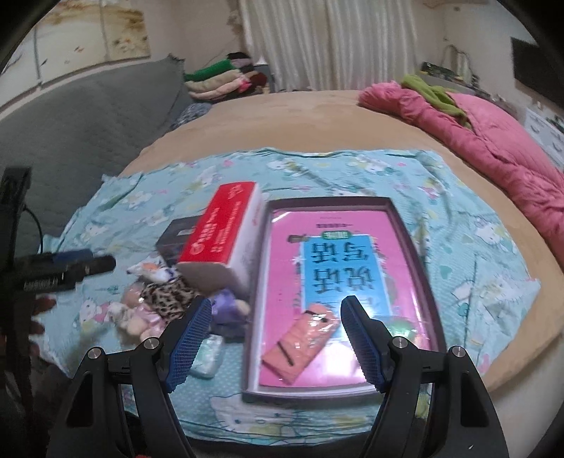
the salmon-pink pouch near 303,342 distance from the leopard-print toy near 166,296	164 mm.
farther from lens, the pink box tray near 331,203 or the mint packet near 208,356	The pink box tray.
depth at the salmon-pink pouch near 303,342	213 mm.
the red tissue pack near 226,229 camera distance	265 mm.
